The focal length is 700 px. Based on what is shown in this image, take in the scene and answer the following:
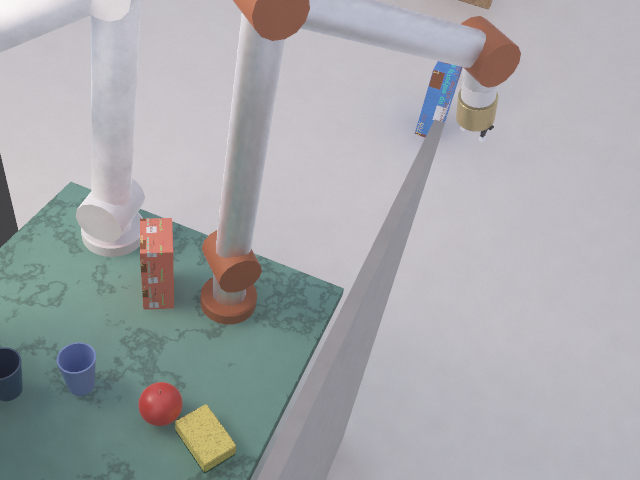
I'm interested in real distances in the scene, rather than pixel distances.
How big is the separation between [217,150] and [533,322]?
1.393 meters

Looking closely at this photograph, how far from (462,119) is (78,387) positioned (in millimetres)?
905

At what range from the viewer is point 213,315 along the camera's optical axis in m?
1.471

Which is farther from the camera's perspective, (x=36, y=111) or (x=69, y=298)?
(x=36, y=111)

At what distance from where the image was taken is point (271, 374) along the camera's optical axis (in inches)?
55.74

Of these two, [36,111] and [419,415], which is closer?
[419,415]

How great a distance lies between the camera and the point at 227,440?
49.78 inches

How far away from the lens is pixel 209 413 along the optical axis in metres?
1.297

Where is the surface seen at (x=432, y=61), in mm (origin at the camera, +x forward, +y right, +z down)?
(3590, 574, -911)

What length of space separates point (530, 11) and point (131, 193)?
3.330 m

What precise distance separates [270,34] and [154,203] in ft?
5.473

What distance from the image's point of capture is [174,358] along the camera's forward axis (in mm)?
1411

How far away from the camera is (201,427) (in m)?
1.275

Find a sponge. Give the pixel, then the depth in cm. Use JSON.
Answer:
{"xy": [205, 438], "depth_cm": 126.1}

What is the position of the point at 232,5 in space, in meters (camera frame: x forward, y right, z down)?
(3.708, -0.461, -1.237)

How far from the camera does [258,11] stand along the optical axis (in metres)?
0.990

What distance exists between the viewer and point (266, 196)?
270.7 cm

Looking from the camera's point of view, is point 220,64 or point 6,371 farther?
point 220,64
